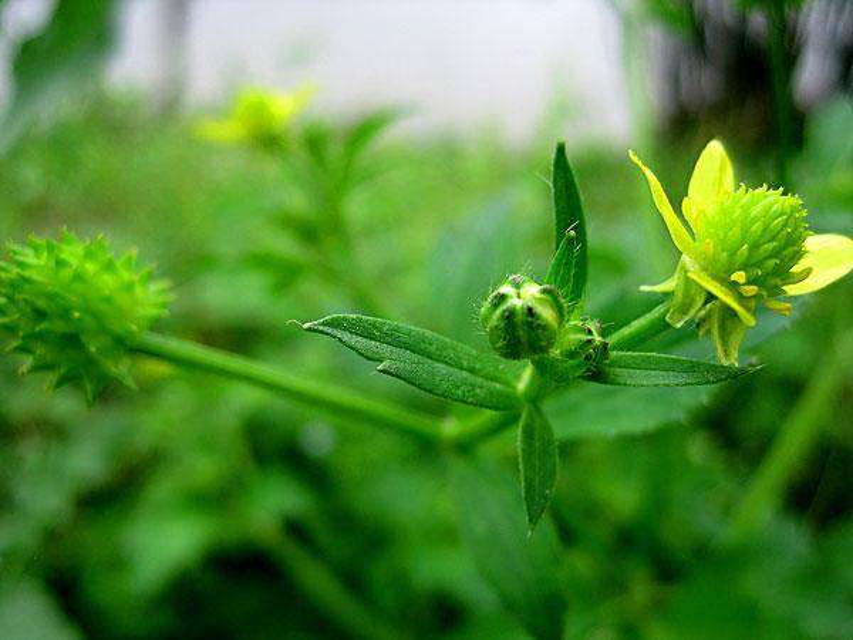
the narrow green leaf @ x=425, y=360 distance from the green stem @ x=290, y=384 (m) = 0.02
the green stem @ x=290, y=384 depth (m) = 0.10
d(the green seed pod @ x=754, y=239, the yellow flower @ x=258, y=117) (m) = 0.08
the green seed pod @ x=754, y=239 observed depth (m) = 0.08
